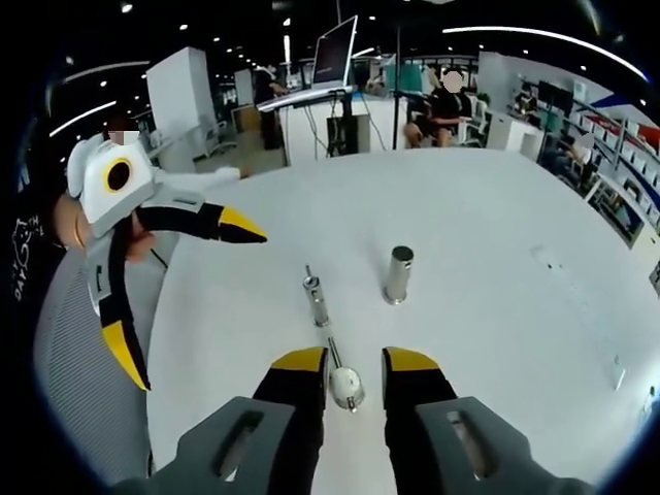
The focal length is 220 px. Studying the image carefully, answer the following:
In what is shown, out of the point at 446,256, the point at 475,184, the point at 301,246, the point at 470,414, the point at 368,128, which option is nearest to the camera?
the point at 470,414

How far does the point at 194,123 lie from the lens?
2.37 m

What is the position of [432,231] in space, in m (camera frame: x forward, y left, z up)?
(0.299, -0.129, 0.029)

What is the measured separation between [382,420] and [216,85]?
14.154 ft

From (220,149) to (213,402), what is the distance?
4277 mm

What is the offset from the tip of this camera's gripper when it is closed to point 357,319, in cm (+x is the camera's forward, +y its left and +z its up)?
(8.5, -1.0, -0.6)

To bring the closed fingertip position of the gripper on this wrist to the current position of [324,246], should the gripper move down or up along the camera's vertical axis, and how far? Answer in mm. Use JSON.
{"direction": "up", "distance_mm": 68}

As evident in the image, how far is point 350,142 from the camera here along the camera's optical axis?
2.582ft

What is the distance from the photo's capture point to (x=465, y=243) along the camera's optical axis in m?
0.28

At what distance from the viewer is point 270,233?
31.5cm

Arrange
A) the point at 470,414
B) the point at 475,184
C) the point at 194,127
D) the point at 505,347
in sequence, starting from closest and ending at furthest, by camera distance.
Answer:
the point at 470,414
the point at 505,347
the point at 475,184
the point at 194,127

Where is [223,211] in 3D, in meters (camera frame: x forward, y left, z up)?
(0.170, 0.106, 0.035)

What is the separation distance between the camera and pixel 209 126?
8.908 ft

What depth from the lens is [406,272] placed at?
0.19 meters

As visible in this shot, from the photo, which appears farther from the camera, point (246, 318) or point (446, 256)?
point (446, 256)

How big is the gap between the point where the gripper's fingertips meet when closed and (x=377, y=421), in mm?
82

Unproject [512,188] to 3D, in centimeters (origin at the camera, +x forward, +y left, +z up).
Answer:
(40.4, -41.5, 15.6)

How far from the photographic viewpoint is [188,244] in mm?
313

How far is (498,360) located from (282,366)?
0.20 metres

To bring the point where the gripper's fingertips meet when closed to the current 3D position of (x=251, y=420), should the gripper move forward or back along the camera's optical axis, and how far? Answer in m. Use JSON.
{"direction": "back", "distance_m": 0.079}

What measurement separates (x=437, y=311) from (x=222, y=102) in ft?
13.89

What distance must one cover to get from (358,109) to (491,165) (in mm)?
1572

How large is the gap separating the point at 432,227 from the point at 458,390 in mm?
228

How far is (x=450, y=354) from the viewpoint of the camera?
17.3cm

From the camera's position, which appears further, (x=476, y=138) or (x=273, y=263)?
(x=476, y=138)

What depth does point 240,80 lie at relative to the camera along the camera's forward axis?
2547mm

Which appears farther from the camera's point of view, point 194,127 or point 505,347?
point 194,127
